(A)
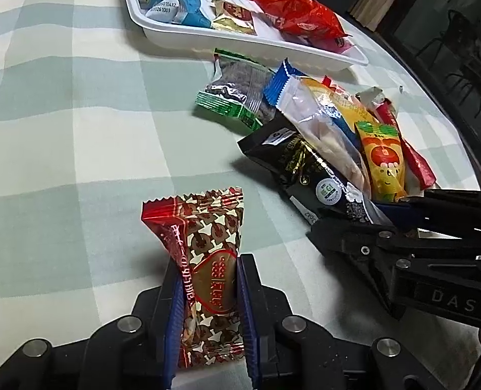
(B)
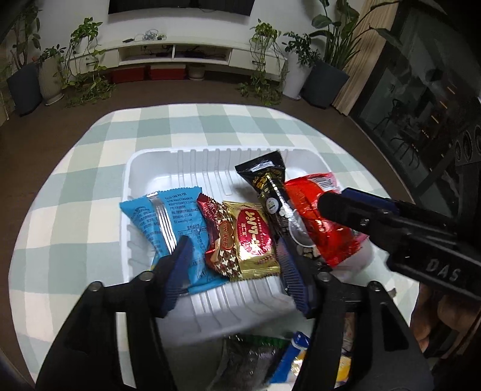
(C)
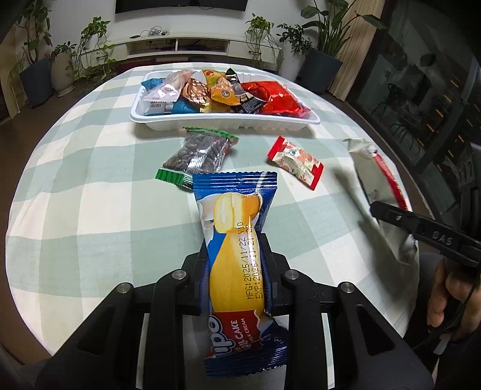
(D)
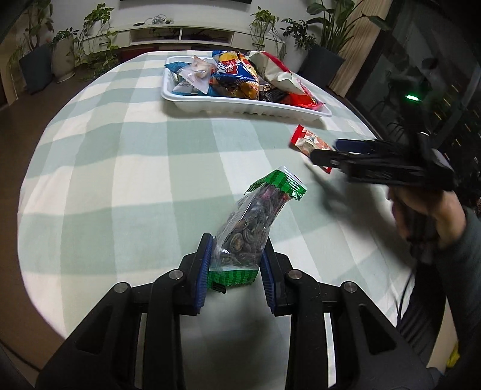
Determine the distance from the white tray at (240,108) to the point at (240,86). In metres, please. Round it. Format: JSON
{"answer_m": 0.04}

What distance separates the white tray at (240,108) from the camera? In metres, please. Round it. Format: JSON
{"answer_m": 0.23}

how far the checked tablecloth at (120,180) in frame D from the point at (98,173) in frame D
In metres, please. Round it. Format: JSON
{"answer_m": 0.03}

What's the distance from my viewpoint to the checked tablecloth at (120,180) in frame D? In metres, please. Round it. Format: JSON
{"answer_m": 0.14}

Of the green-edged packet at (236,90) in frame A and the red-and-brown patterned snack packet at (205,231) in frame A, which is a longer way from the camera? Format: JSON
{"answer": "green-edged packet"}

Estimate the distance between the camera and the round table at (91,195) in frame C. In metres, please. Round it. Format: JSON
{"answer_m": 0.14}

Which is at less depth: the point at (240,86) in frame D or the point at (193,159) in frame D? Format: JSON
{"answer": "point at (193,159) in frame D"}

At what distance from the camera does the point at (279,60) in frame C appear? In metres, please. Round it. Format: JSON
{"answer_m": 1.57}

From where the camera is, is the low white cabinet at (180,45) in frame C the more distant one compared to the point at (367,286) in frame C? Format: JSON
{"answer": true}

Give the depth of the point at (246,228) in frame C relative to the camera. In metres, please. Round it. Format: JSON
{"answer_m": 0.10}

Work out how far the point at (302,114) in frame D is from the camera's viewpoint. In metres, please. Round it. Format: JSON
{"answer_m": 0.26}

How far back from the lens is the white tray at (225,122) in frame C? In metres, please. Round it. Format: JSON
{"answer_m": 0.22}

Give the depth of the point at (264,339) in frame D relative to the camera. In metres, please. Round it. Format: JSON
{"answer_m": 0.10}

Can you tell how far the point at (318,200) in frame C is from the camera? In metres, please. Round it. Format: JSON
{"answer_m": 0.19}

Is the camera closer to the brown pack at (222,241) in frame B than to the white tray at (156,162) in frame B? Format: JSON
{"answer": true}

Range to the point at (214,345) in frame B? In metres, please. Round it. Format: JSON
{"answer_m": 0.12}

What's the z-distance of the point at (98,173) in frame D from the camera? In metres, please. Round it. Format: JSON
{"answer_m": 0.14}

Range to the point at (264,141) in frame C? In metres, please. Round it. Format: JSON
{"answer_m": 0.23}

